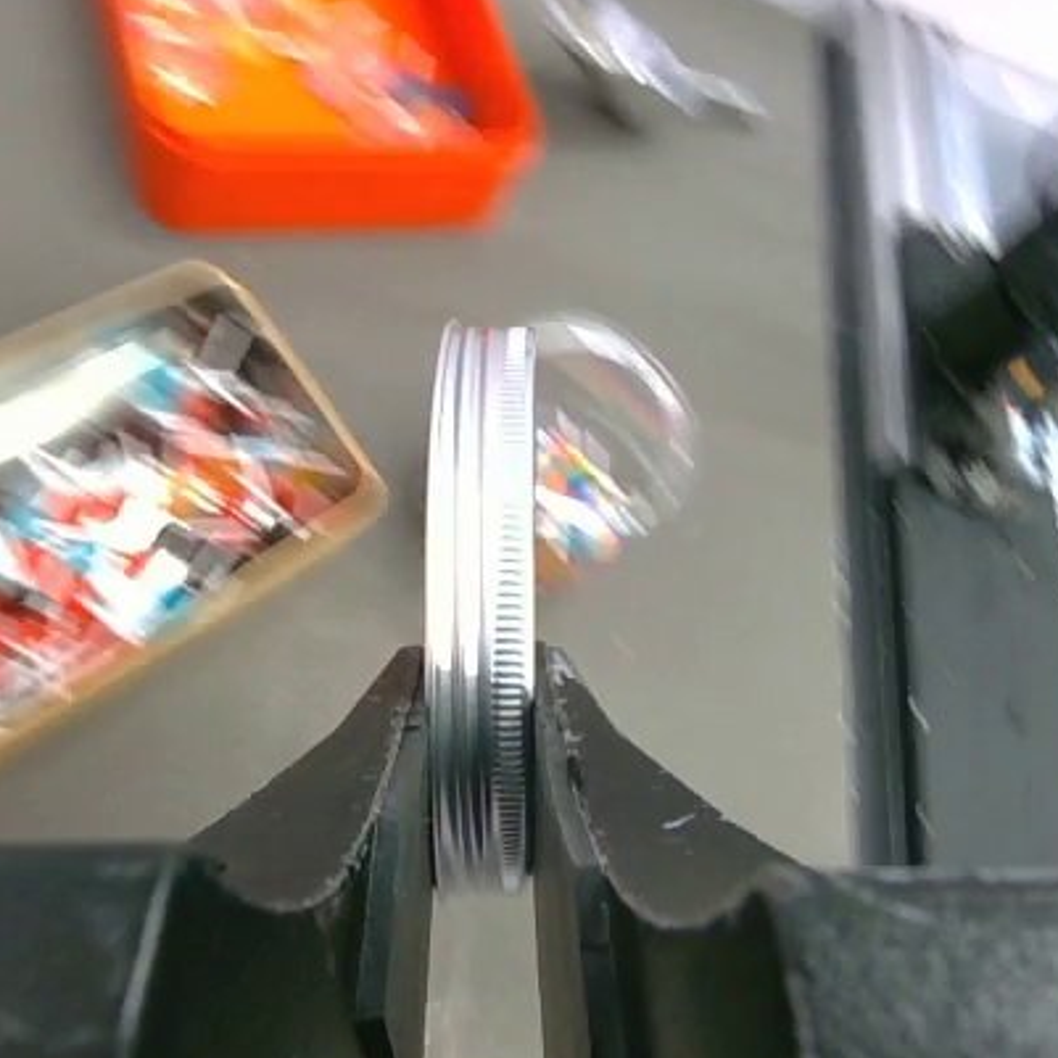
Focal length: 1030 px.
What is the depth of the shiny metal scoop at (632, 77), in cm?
61.8
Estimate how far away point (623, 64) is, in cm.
57.4
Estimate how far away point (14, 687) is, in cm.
36.3
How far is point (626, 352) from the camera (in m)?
0.417
